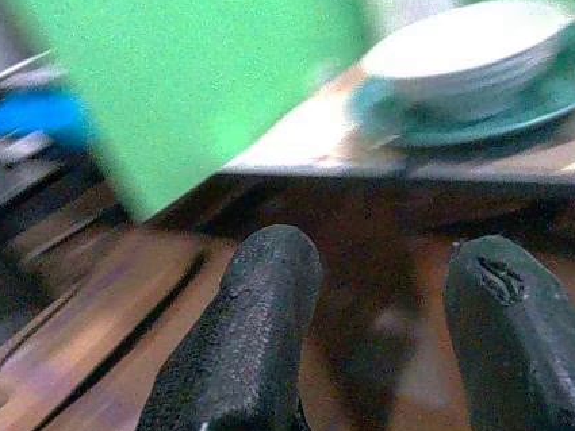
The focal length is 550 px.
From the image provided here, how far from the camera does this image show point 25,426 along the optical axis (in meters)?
0.621

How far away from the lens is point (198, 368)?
0.215 ft

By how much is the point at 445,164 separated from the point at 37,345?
56.0cm

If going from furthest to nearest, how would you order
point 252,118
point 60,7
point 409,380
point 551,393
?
point 409,380
point 252,118
point 60,7
point 551,393

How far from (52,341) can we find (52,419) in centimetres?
11.1

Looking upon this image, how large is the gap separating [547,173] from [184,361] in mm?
340

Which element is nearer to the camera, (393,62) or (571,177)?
(571,177)

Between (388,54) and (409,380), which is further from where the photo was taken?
(409,380)

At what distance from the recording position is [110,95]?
1.589 feet

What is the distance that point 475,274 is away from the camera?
0.082 metres

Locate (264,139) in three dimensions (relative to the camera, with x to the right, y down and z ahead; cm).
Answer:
(-2.3, -7.8, 57.7)

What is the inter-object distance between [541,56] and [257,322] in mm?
371

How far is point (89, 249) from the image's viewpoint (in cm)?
88.3

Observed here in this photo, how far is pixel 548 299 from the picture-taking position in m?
0.070

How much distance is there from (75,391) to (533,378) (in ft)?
2.182

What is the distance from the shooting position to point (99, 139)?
482 mm

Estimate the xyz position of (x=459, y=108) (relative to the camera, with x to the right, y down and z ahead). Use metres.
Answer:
(0.125, -0.077, 0.391)

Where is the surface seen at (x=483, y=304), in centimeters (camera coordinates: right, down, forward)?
(2.8, 1.3, 7.8)

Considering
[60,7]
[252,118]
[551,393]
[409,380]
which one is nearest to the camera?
[551,393]

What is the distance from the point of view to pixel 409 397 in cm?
85.3

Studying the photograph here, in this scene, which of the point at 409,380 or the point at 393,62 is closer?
the point at 393,62

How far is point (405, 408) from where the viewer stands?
2.790ft

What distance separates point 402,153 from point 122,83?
0.250 meters
